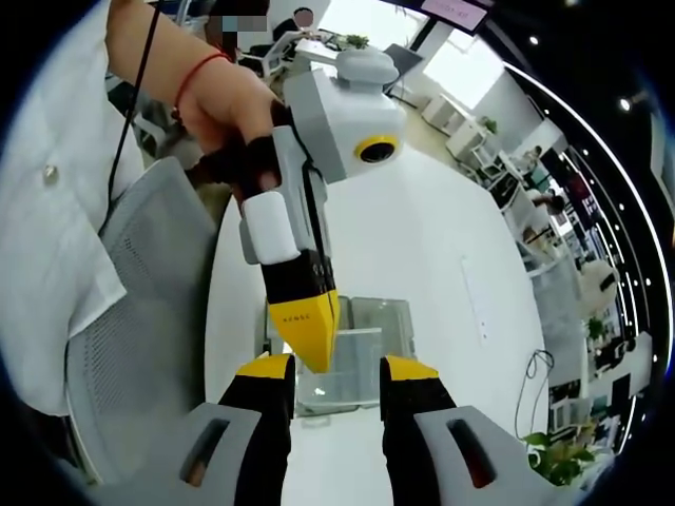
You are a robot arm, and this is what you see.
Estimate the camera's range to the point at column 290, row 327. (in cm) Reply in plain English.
About 10.4 cm.

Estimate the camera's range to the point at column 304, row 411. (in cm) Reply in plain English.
About 22.3 cm.

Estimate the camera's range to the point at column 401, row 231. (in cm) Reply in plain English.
About 49.6 cm.

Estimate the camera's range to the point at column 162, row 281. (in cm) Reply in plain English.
About 20.4 cm.

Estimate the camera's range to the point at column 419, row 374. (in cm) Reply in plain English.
About 8.1 cm.

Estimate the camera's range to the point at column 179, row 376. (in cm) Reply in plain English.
About 19.6 cm.

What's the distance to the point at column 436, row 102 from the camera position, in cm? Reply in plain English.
I'd estimate 347.8 cm.

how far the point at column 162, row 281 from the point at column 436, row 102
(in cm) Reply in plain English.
approx 511.7 cm

